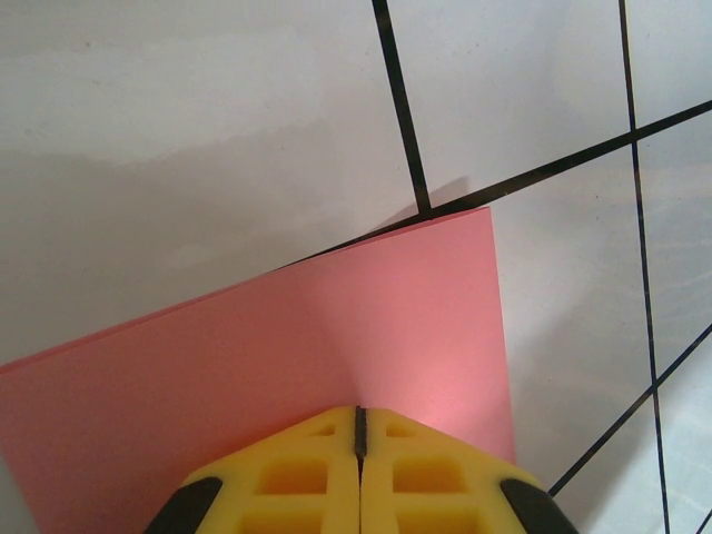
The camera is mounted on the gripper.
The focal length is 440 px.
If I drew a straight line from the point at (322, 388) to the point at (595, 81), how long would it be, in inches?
They're about 5 in apart.
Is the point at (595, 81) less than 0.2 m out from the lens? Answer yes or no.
Yes
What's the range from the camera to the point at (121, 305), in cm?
The camera is 7 cm from the point at (121, 305).
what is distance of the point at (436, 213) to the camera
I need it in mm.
About 104 mm from the camera.
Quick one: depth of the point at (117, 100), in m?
The camera is 0.07 m from the point at (117, 100).
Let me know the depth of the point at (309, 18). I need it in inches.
Somewhere near 3 in.
